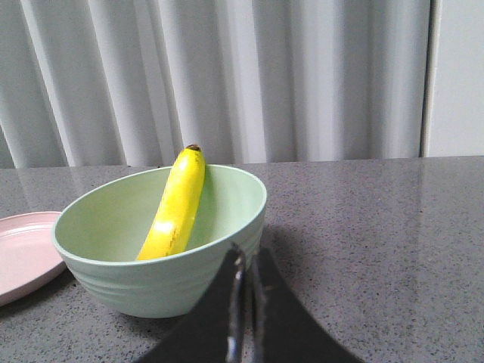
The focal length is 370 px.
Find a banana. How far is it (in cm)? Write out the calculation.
Pixel: (170, 231)
Endpoints: (161, 200), (196, 213)
Span in the image = √((196 - 161)² + (213 - 200)²) = 37 px
Physical span ≈ 4.0 cm
Depth = focal length · physical span / span in the image = 370 · 4.0 / 37 = 40.0 cm
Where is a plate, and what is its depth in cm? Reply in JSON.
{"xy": [31, 261], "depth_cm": 45.4}
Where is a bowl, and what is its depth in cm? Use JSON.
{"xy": [100, 232], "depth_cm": 38.6}
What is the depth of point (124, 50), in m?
0.696
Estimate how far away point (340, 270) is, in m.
0.388
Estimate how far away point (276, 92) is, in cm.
67.3
